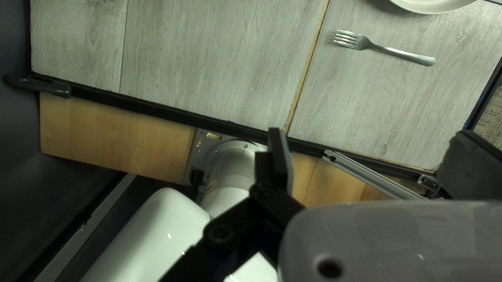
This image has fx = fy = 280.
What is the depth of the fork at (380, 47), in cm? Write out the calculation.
Real size ≈ 17.4 cm
Edges: (335, 35), (434, 63)
Size in the image = √((434 - 335)² + (63 - 35)²) = 103 px
Distance = focal length × real size / size in the image = 280 × 17.4 / 103 = 47.3 cm
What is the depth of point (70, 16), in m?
0.466
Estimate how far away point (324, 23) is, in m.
0.458
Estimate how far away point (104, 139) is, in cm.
54.1
